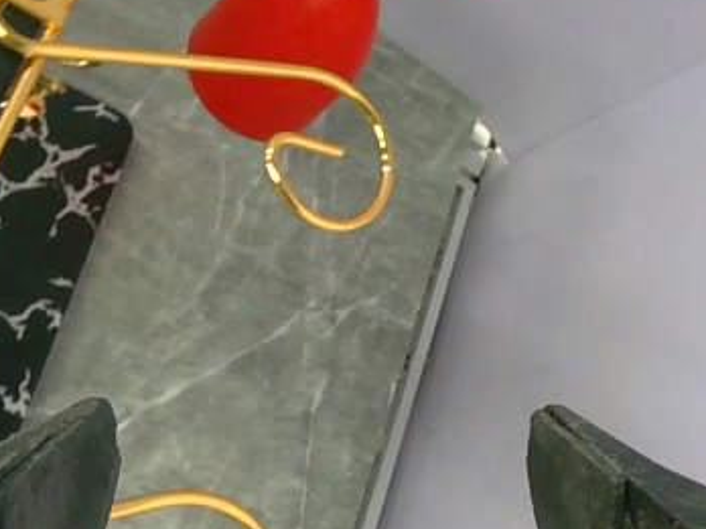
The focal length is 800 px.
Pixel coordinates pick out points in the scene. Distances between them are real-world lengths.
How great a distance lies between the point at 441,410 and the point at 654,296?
0.630 ft

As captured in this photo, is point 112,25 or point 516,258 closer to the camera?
point 112,25

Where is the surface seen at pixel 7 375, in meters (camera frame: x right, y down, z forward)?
(-0.192, 0.062, 0.439)

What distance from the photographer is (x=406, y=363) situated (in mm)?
609

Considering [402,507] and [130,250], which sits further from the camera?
[402,507]

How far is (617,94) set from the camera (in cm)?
61.4

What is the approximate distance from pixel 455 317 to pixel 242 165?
0.22m

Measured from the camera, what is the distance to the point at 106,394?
48.3cm

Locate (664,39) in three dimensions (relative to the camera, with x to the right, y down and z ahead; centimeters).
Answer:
(21.5, -15.5, 55.9)

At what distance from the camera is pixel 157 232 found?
1.725 ft

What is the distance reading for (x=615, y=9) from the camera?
22.03 inches

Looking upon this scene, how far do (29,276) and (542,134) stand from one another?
0.43 meters

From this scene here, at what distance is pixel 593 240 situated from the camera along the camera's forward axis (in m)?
0.56

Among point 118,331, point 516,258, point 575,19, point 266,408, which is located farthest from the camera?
point 516,258

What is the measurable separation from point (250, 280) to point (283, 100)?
0.17 m

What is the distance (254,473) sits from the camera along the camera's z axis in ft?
1.70

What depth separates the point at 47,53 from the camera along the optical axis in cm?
22.1

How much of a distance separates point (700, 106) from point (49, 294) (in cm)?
43.3

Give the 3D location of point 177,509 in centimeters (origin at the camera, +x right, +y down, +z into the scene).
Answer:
(-10.9, 15.3, 48.7)

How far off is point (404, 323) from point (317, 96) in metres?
0.24

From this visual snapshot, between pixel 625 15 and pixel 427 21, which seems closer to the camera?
pixel 625 15

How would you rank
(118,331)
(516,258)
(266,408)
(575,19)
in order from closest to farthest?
(118,331), (266,408), (575,19), (516,258)

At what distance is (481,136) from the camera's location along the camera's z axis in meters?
0.71
